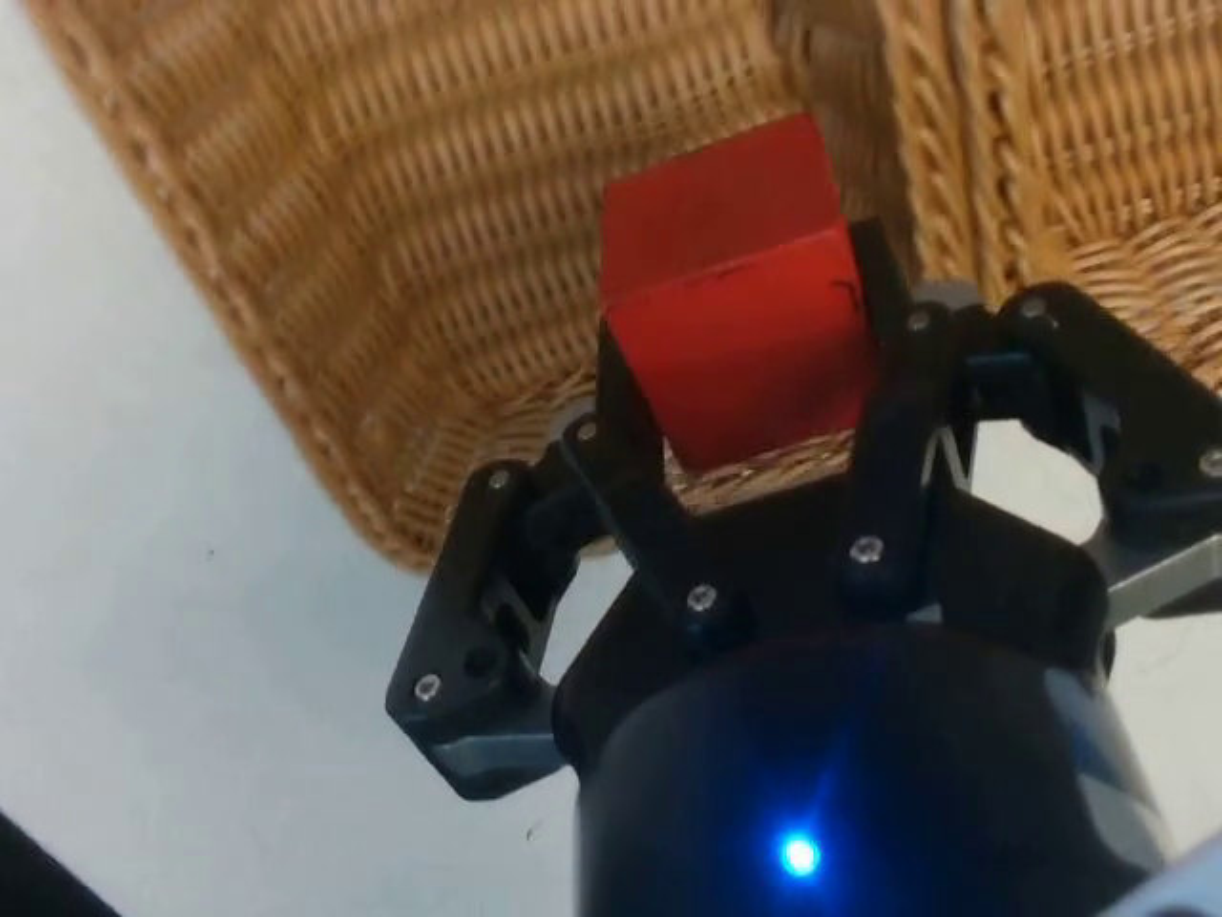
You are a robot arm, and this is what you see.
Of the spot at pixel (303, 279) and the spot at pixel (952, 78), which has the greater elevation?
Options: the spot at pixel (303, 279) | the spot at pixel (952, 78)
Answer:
the spot at pixel (952, 78)
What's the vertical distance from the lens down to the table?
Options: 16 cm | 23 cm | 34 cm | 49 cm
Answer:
34 cm
